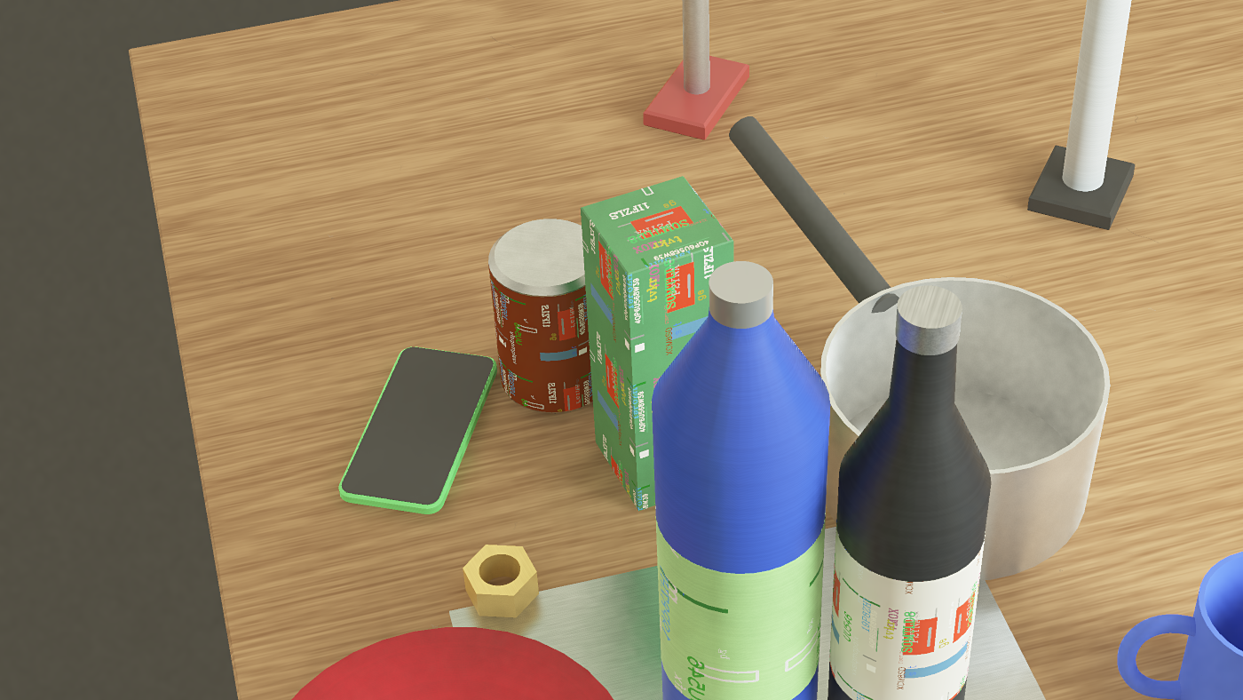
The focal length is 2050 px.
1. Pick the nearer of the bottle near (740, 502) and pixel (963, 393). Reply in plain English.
The bottle near (740, 502) is closer.
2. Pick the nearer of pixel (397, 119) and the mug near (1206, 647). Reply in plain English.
The mug near (1206, 647) is closer.
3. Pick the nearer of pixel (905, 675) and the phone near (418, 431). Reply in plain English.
Pixel (905, 675) is closer.
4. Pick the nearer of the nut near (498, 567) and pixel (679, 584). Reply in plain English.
Pixel (679, 584) is closer.
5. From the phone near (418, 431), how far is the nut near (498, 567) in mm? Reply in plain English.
Best guess: 131 mm.
